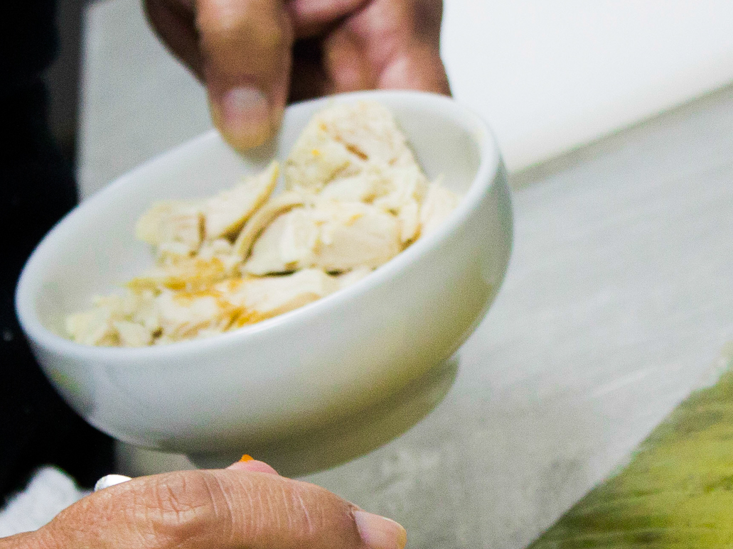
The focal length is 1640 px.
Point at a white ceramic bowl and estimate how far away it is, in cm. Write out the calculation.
Position in the image: (294, 342)
Opposite edges: (40, 364), (509, 234)
Span in pixels = √((509 − 40)² + (364 − 234)²) = 487 px
Actual span ≈ 14.2 cm
Distance from the camera = focal length × actual span ÷ span in pixels = 1640 × 14.2 ÷ 487 = 47.8 cm
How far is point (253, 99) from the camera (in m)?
0.565
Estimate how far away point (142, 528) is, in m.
0.366
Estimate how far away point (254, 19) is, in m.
0.573
